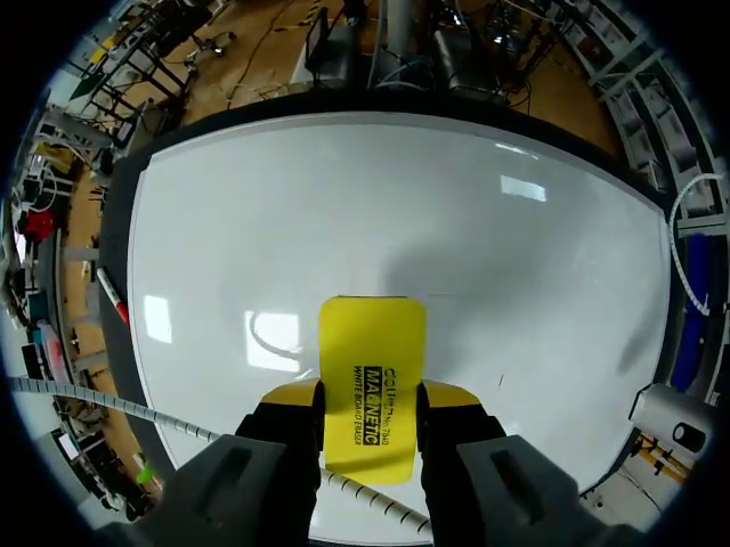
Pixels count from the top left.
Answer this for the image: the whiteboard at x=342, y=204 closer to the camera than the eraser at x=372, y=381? nope
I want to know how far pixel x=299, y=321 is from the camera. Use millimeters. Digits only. 191
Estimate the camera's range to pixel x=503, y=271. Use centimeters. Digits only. 18.3
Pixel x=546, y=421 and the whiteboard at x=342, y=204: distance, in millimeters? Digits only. 318
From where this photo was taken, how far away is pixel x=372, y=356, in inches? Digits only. 4.0
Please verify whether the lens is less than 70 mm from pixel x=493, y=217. nope
